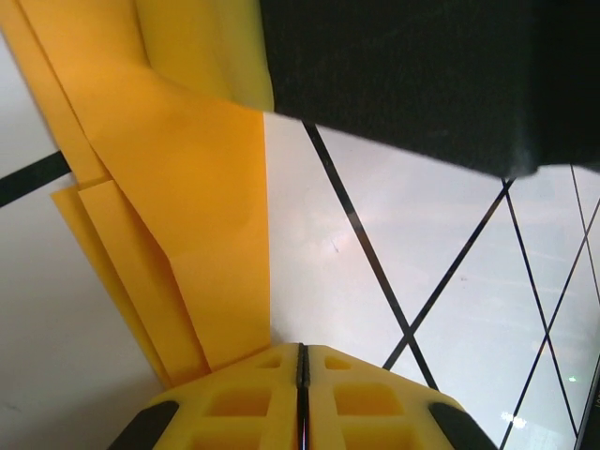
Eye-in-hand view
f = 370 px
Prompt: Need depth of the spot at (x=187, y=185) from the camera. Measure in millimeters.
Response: roughly 78 millimeters

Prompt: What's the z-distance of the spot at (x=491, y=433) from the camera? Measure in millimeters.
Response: roughly 172 millimeters

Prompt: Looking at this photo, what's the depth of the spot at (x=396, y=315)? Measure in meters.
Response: roughly 0.126 meters

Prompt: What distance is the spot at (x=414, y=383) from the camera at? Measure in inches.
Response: roughly 2.8 inches

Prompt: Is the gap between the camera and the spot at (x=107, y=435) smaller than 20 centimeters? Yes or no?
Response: yes

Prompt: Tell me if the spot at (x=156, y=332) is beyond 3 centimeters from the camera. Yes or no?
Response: yes

